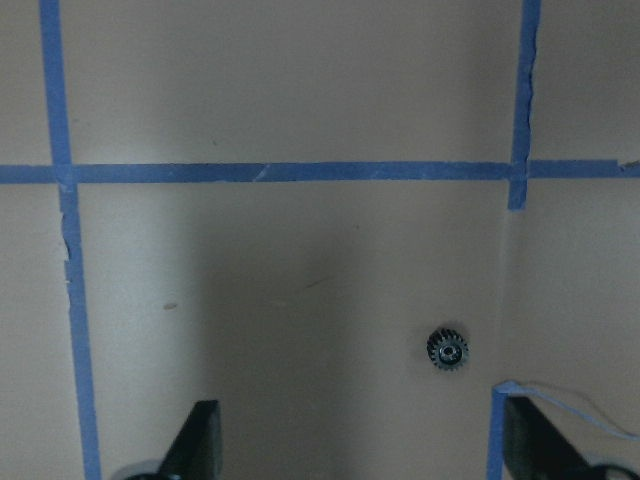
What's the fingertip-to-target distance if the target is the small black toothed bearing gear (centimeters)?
12 cm
